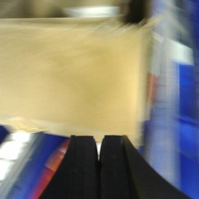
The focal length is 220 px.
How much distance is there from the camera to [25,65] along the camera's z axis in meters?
0.255

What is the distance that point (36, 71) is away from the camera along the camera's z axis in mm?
256

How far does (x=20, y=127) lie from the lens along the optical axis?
1.138 ft

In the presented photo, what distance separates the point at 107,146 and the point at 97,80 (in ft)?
0.477

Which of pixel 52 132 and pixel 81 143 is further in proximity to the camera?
pixel 52 132

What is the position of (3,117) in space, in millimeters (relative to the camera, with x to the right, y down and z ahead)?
(-149, 28, 339)

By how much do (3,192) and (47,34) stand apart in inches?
9.96

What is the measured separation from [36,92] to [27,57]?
0.053 metres

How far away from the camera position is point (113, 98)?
255 mm

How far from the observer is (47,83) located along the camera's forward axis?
0.266 metres

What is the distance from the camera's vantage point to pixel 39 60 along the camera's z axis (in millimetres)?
244

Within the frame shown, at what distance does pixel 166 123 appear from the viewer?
1.120 ft

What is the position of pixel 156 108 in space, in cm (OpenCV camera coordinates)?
(9.5, 1.6, 36.3)

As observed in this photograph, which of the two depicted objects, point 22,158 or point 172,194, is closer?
point 172,194

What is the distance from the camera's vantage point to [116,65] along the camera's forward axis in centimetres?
22.1

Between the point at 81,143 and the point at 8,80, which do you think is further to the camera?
the point at 8,80

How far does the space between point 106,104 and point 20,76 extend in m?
0.113
